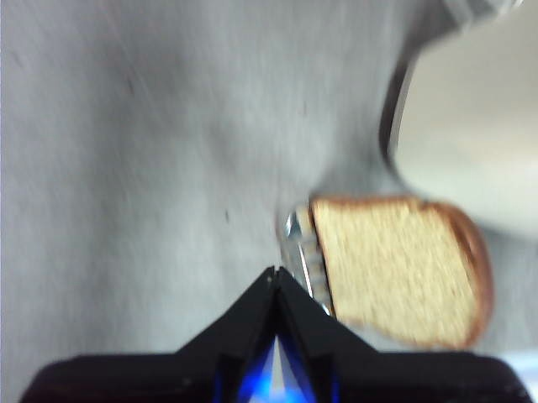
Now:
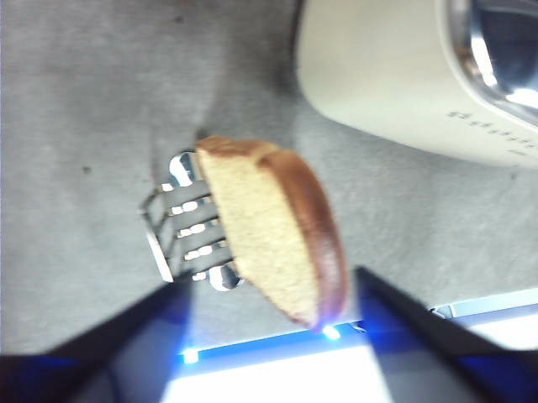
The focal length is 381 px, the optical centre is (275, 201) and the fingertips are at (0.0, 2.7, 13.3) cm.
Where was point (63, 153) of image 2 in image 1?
[212, 201]
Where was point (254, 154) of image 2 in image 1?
[413, 199]
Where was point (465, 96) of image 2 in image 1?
out of view
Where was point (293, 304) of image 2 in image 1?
[430, 330]
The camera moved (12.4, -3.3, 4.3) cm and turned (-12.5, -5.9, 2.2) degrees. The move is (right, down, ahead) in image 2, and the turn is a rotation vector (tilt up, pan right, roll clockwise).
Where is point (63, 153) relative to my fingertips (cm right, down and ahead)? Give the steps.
In image 1: (212, 201)
Lens distortion: small
Without the rotation = (212, 201) rotated by (12.5, 5.9, -2.2) degrees = (249, 119)
Disparity in x = 249 - 63 = 186 px
Pixels from centre = 249 - 275 = -26 px
Depth = (focal length · move right - pixels from centre · move ahead) / disparity = (381 · 12.4 - (-26) · 4.3) / 186 = (4724.4 - (-111.8)) / 186 = 4836.2 / 186 = 26.0 cm
Right of the camera ≈ -14.3 cm
Down from the camera ≈ -3.3 cm
Offset = (right, down, depth) - fingertips = (-14.3, -3.3, 26.0) - (0.0, 2.7, 13.3) = (-14.3, -6.0, 12.7) cm
Would the fingertips close on that exact spot? no
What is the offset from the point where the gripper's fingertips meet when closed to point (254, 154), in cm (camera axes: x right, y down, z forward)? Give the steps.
In image 1: (413, 199)
Lens distortion: small
Without the rotation = (413, 199) rotated by (12.5, 5.9, -2.2) degrees = (462, 106)
Disparity in x = 462 - 254 = 208 px
Pixels from centre = 462 - 275 = 187 px
Depth = (focal length · move right - pixels from centre · move ahead) / disparity = (381 · 12.4 - 187 · 4.3) / 208 = (4724.4 - 804.1) / 208 = 3920.3 / 208 = 18.8 cm
Right of the camera = (x - centre x) · depth / focal length = (254 - 275) · 18.8 / 381 = -1.0 cm
Down from the camera = (y - centre y) · depth / focal length = (154 - 201) · 18.8 / 381 = -2.3 cm
Offset = (right, down, depth) - fingertips = (-1.0, -2.3, 18.8) - (0.0, 2.7, 13.3) = (-1.0, -5.0, 5.5) cm
Would the fingertips close on that exact spot? no
